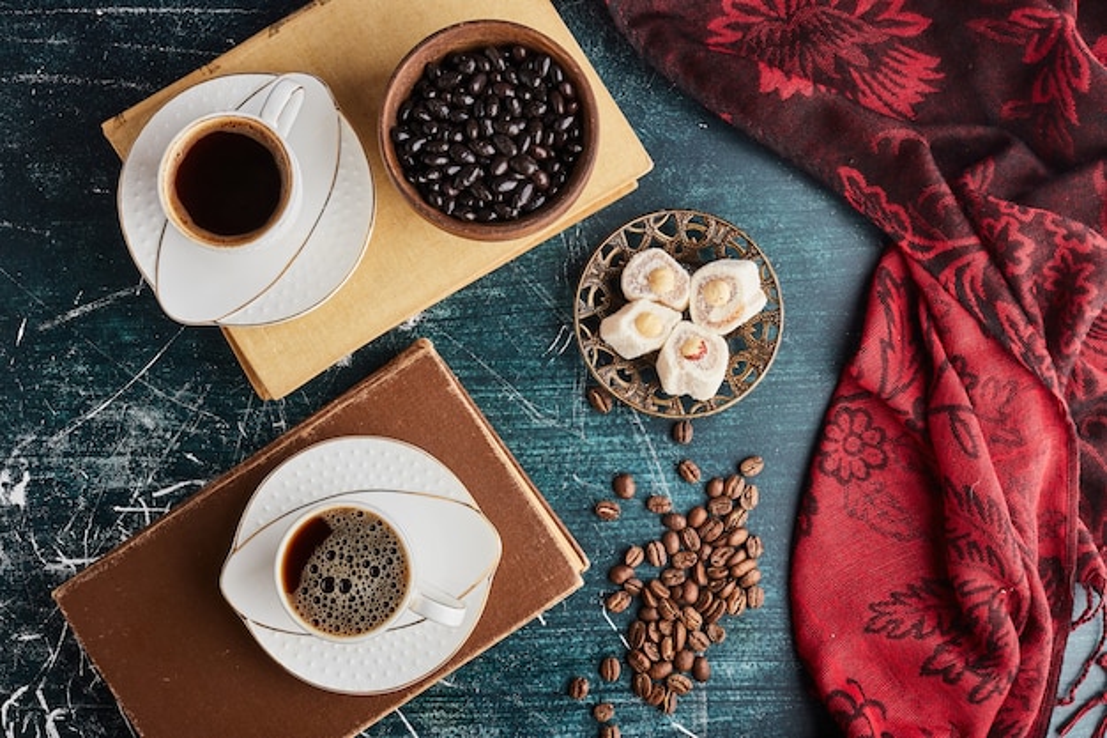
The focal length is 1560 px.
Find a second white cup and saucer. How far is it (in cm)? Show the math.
Location: (425, 533)
Edges: (220, 583), (499, 544)
Apparent span = sqrt((499 - 220)**2 + (583 - 544)**2) = 282 px
Actual span ~ 15.4 cm
Distance = focal length * actual span / apparent span = 1560 * 15.4 / 282 = 85.2 cm
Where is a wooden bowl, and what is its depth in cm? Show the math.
Location: (480, 43)
Edges: (439, 30), (538, 230)
Apparent span = sqrt((538 - 439)**2 + (230 - 30)**2) = 223 px
Actual span ~ 11.8 cm
Distance = focal length * actual span / apparent span = 1560 * 11.8 / 223 = 82.5 cm
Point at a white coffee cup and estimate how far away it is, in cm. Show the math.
Location: (354, 574)
Edges: (278, 545), (464, 616)
Apparent span = sqrt((464 - 278)**2 + (616 - 545)**2) = 199 px
Actual span ~ 10.6 cm
Distance = focal length * actual span / apparent span = 1560 * 10.6 / 199 = 83.1 cm
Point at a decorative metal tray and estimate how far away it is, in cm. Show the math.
Location: (692, 253)
Edges: (633, 220), (718, 411)
Apparent span = sqrt((718 - 633)**2 + (411 - 220)**2) = 209 px
Actual span ~ 12.3 cm
Distance = focal length * actual span / apparent span = 1560 * 12.3 / 209 = 91.8 cm
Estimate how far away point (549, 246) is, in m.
0.936
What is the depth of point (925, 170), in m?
0.917
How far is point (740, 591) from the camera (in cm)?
93.5
